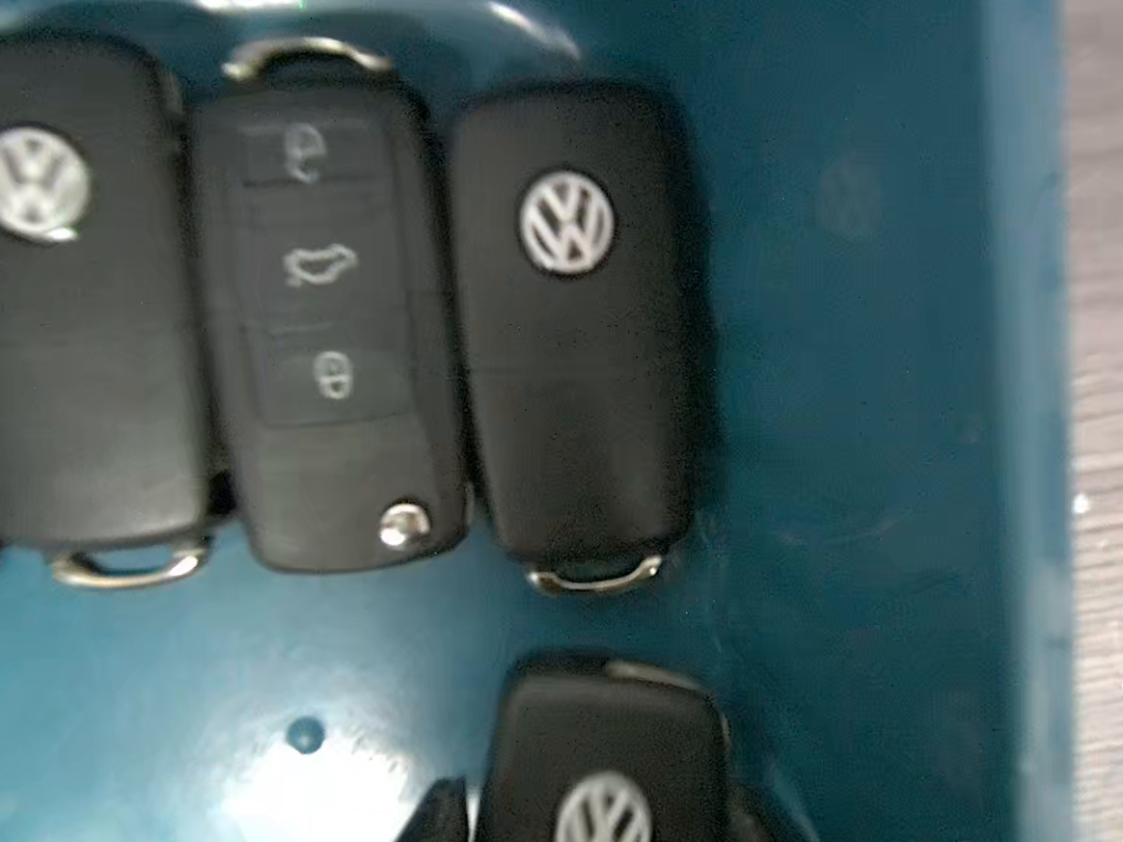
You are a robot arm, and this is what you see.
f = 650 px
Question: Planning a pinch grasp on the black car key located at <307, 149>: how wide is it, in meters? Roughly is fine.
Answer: The black car key located at <307, 149>: about 0.03 meters.

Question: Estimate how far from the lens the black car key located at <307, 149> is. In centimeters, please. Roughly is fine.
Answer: Roughly 7 centimeters.

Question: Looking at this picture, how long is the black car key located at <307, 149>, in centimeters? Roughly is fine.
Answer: It comes to about 7 centimeters.

